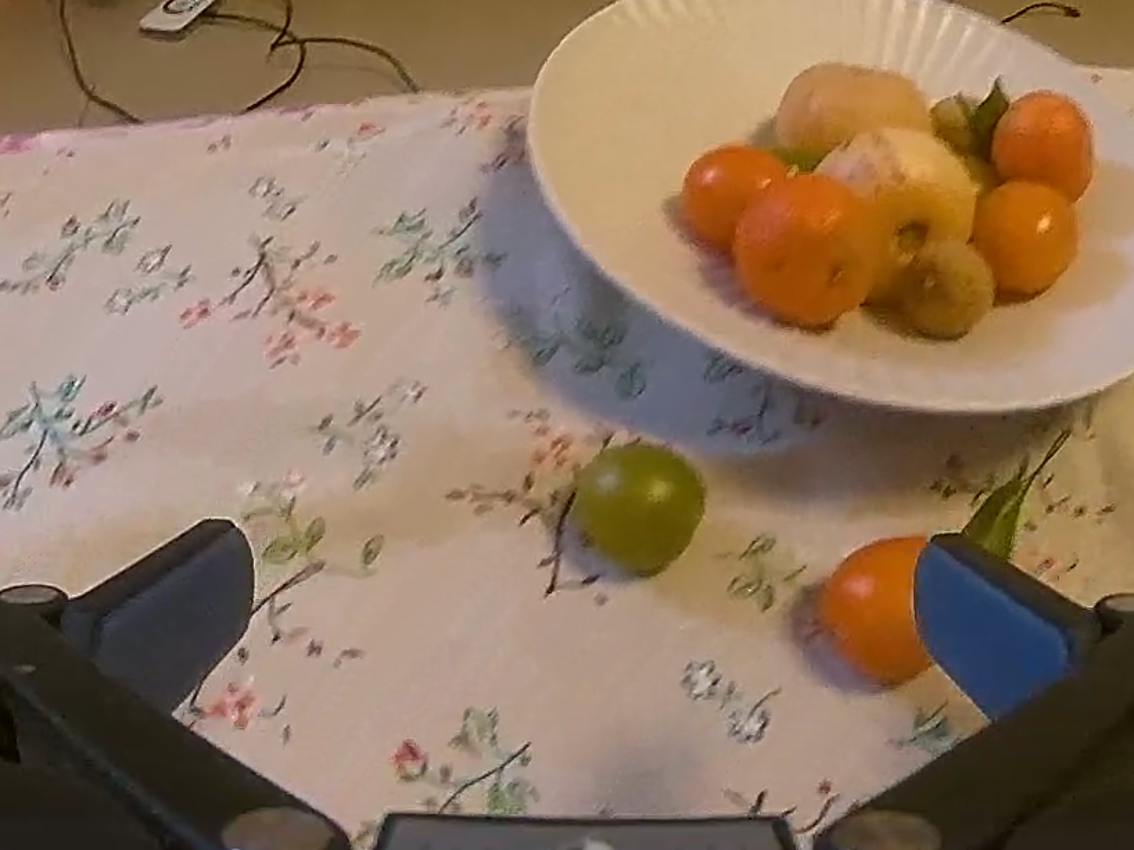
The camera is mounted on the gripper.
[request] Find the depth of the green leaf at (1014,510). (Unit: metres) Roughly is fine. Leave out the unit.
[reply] 0.25
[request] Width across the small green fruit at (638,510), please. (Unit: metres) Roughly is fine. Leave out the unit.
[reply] 0.03
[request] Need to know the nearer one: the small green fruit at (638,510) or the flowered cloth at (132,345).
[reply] small green fruit
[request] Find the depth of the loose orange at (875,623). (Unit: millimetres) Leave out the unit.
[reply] 213
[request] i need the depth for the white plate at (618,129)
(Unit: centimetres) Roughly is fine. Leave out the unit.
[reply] 32
